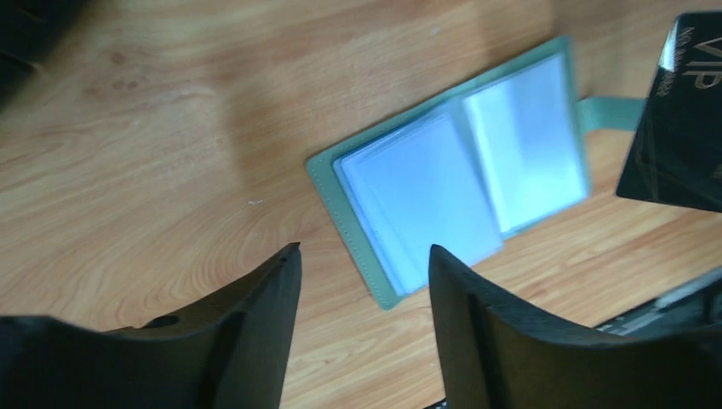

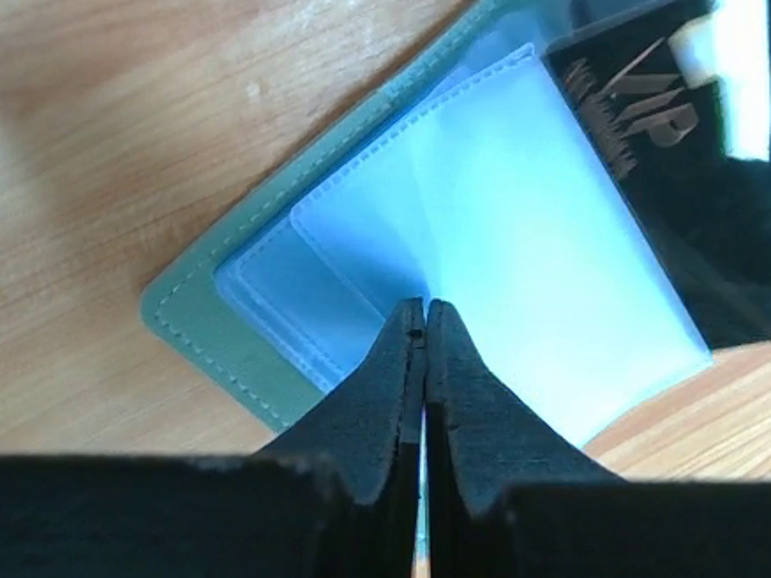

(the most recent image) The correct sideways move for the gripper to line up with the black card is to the right.
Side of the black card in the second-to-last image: right.
